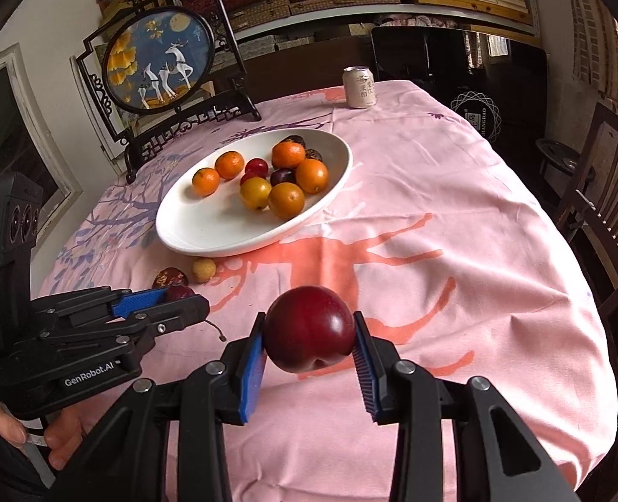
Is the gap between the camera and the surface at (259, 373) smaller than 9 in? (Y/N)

Y

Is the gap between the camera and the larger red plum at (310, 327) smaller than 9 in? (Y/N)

Y

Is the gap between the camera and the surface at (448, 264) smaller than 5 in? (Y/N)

N

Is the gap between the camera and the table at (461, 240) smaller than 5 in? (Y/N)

N

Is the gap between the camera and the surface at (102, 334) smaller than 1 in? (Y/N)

N

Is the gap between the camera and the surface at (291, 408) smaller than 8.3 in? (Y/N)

Y

